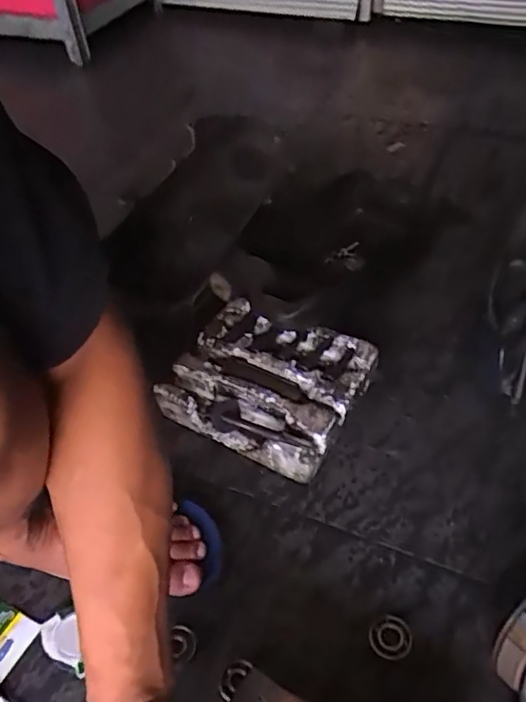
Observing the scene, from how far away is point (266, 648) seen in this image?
20.00 inches

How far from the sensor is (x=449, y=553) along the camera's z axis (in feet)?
1.86

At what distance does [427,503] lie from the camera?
0.60 metres

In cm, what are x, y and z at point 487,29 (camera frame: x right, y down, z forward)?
(54.7, -78.0, 143.3)

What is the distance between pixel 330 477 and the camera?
2.082 ft

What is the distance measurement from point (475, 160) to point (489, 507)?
72.0 centimetres

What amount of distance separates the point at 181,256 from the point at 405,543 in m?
0.50

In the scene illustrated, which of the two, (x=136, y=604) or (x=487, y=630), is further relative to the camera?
(x=487, y=630)

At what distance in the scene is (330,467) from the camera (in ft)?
2.12

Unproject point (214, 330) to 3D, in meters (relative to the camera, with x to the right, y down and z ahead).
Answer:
(-0.064, -0.025, 0.739)

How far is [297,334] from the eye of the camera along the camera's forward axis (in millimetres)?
735

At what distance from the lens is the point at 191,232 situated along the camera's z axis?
2.724ft

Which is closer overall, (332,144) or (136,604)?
(136,604)

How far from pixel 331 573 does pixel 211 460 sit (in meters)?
0.19

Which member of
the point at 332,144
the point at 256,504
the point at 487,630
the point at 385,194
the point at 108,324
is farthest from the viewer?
the point at 332,144

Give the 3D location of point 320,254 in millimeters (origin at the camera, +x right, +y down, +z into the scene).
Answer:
(91, -151, 905)

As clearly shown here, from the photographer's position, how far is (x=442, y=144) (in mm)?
1139

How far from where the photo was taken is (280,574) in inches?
22.09

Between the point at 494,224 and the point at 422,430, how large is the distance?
0.43m

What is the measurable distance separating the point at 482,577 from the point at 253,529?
234mm

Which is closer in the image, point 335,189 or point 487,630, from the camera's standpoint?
point 487,630

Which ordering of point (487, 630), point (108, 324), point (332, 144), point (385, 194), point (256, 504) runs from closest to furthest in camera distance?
point (108, 324)
point (487, 630)
point (256, 504)
point (385, 194)
point (332, 144)

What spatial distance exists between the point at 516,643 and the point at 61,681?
396mm
